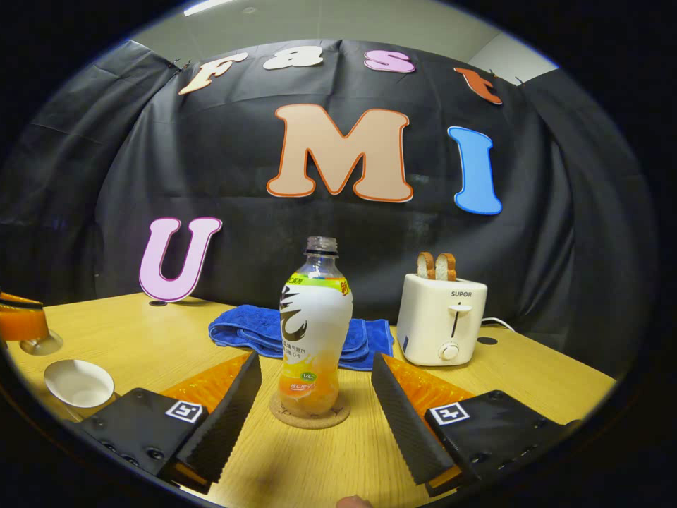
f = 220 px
> With respect to the image's vertical axis, is the coaster near x=326, y=420 displaced down or up from the toaster near x=443, y=304?
down
> The coaster near x=326, y=420 doesn't move. Which direction in the frame, up or down, does the bottle near x=317, y=298 have to travel to reach it?
down
> If the fingers spread to 1 inch, is the bottle near x=317, y=298 too wide for them? Return a boolean.
True
